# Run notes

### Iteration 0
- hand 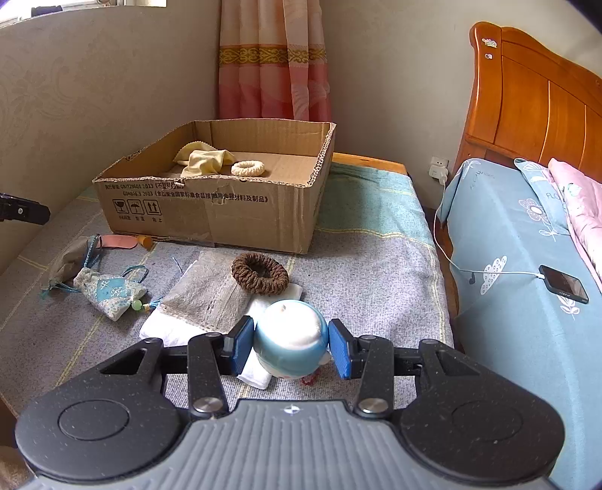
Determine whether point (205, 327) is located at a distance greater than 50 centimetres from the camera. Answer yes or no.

no

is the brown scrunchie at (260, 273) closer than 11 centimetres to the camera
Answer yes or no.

no


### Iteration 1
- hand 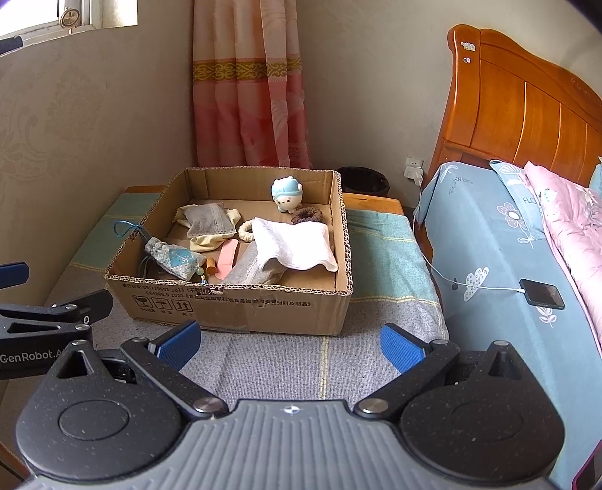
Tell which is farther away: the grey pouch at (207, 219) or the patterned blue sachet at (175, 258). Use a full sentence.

Of the pair the grey pouch at (207, 219) and the patterned blue sachet at (175, 258), the one farther out is the grey pouch.

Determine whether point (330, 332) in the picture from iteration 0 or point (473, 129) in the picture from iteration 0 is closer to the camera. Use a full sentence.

Point (330, 332) in the picture from iteration 0 and point (473, 129) in the picture from iteration 0 differ in depth, and the closer of them is point (330, 332) in the picture from iteration 0.

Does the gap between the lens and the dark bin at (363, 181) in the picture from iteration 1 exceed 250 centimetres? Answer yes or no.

no

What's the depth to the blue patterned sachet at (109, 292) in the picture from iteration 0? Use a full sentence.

The blue patterned sachet at (109, 292) in the picture from iteration 0 sits 21.2 centimetres from the camera.

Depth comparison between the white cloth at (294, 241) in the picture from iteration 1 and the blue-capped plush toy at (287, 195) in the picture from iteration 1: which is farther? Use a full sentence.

Of the white cloth at (294, 241) in the picture from iteration 1 and the blue-capped plush toy at (287, 195) in the picture from iteration 1, the more remote from the camera is the blue-capped plush toy.

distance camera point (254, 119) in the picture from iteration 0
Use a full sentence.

The depth of point (254, 119) in the picture from iteration 0 is 42.3 centimetres.

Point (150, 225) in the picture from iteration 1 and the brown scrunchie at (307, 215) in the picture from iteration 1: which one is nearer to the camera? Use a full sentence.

Of point (150, 225) in the picture from iteration 1 and the brown scrunchie at (307, 215) in the picture from iteration 1, the camera is closer to point (150, 225) in the picture from iteration 1.

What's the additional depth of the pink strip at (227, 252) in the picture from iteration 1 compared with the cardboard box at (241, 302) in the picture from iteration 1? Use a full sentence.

Along the viewing axis, the pink strip at (227, 252) in the picture from iteration 1 lies beyond the cardboard box at (241, 302) in the picture from iteration 1 by 10.3 centimetres.

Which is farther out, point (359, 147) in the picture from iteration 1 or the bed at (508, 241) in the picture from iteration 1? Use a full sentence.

From the camera's viewpoint, the farther of point (359, 147) in the picture from iteration 1 and the bed at (508, 241) in the picture from iteration 1 is point (359, 147) in the picture from iteration 1.

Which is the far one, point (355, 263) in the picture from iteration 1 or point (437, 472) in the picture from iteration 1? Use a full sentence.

Depth comparison of point (355, 263) in the picture from iteration 1 and point (437, 472) in the picture from iteration 1: the farther is point (355, 263) in the picture from iteration 1.

